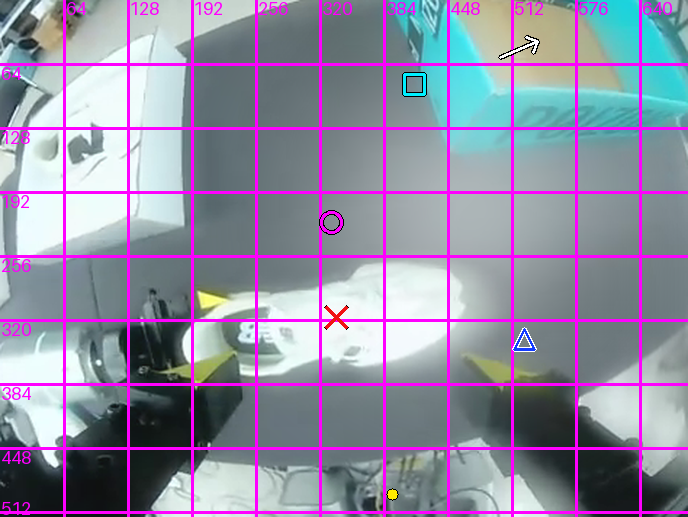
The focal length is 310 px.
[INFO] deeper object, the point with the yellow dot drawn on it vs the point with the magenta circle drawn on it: point with the yellow dot drawn on it
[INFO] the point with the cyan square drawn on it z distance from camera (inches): 13.9
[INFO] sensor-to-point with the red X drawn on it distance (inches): 10.6
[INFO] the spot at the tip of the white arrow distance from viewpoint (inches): 12.8
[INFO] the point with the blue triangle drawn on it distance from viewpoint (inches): 13.4
